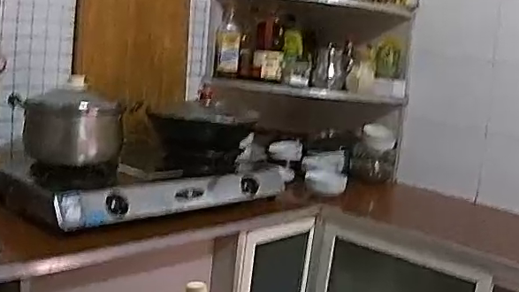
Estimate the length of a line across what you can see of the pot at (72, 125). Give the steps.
Actual size ≈ 25.0 cm
Opposite edges: (22, 141), (124, 109)
Size in pixels = √((124 − 22)² + (141 − 109)²) = 107 px
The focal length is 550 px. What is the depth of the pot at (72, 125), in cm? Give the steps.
Distance = focal length × actual size ÷ size in pixels = 550 × 25.0 ÷ 107 = 128.5 cm
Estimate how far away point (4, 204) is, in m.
1.28
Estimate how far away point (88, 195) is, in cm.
112.2
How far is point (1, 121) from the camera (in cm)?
144.6
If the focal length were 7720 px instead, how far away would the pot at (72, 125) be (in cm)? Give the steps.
Distance = focal length × actual size ÷ size in pixels = 7720 × 25.0 ÷ 107 = 1803.7 cm
